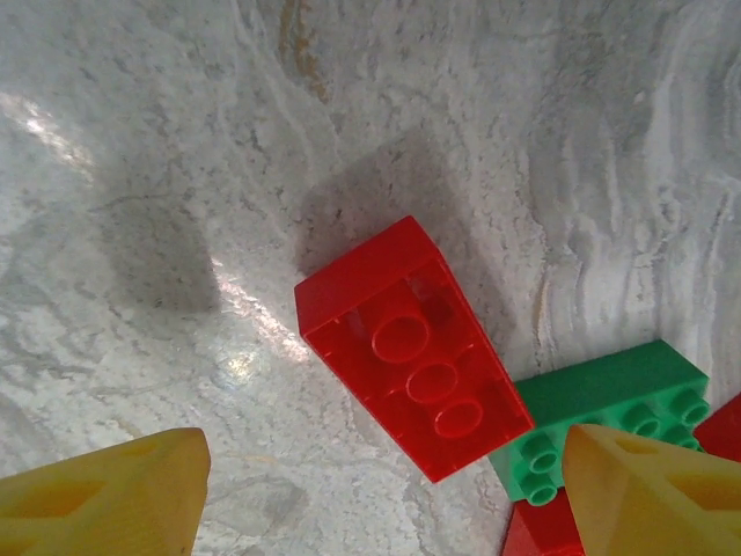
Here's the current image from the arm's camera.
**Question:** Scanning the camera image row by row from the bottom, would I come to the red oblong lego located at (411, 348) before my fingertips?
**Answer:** no

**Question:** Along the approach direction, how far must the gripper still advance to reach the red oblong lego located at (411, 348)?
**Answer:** 1.4cm

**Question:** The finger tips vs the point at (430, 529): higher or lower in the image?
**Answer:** higher

